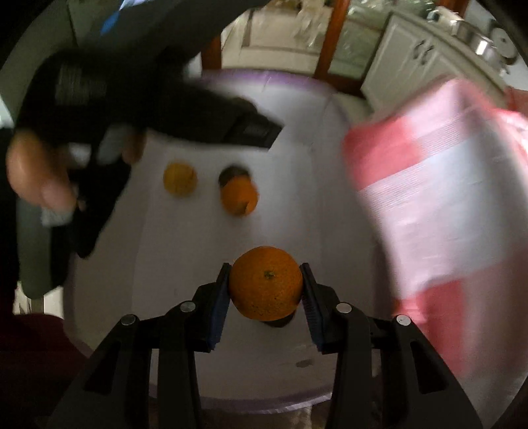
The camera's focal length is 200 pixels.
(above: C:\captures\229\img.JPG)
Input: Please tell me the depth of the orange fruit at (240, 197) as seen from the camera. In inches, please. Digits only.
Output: 9.0
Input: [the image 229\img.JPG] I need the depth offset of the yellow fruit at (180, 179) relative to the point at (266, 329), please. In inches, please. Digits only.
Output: 1.4
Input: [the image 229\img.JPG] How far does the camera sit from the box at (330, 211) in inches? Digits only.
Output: 9.2
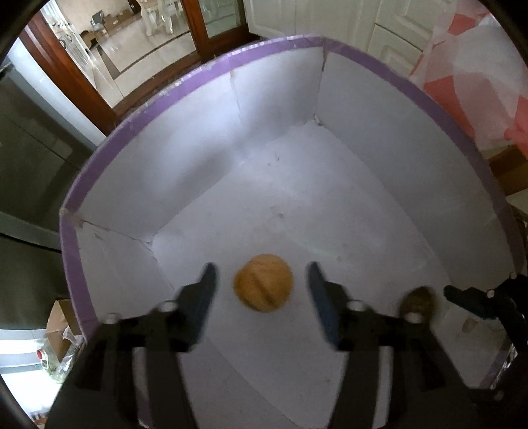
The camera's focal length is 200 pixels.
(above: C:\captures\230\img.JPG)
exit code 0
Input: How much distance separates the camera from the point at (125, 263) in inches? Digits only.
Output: 5.1
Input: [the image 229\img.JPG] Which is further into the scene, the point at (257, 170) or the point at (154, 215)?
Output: point at (257, 170)
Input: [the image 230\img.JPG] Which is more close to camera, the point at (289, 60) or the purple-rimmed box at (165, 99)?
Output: purple-rimmed box at (165, 99)
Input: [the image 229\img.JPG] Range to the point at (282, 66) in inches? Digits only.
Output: 48.6
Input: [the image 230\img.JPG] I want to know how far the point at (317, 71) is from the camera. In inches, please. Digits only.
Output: 5.7
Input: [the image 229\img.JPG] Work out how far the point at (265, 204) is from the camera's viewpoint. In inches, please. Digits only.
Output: 10.4
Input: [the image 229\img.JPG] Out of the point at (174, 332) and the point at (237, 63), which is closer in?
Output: point at (174, 332)
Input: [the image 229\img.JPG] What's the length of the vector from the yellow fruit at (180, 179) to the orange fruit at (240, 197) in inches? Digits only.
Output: 3.3
